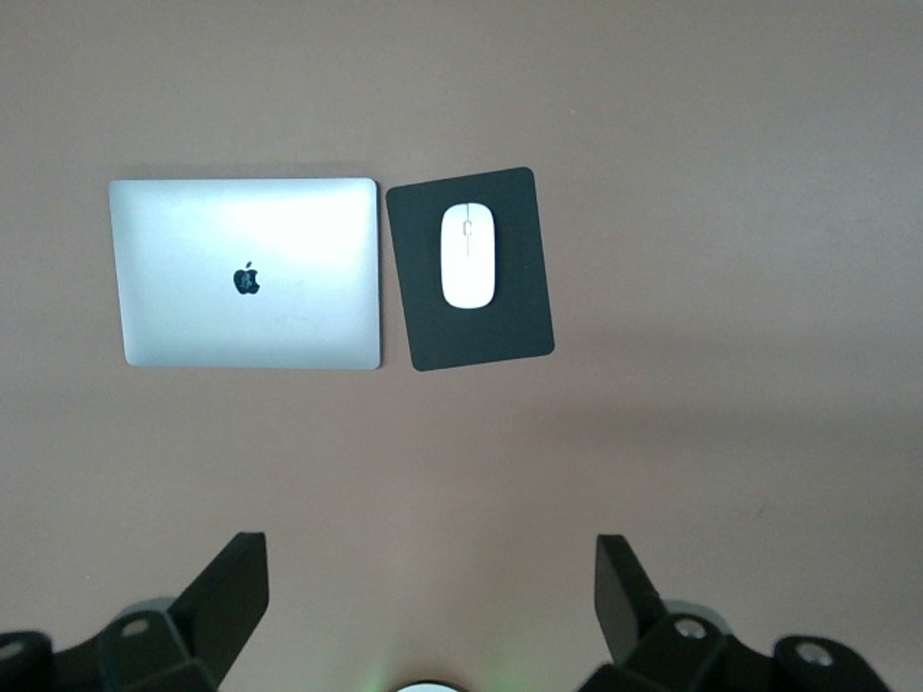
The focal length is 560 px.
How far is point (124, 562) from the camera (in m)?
0.70
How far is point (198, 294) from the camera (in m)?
0.64
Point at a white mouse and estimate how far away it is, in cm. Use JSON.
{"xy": [469, 267], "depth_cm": 61.6}
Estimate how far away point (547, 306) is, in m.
0.63
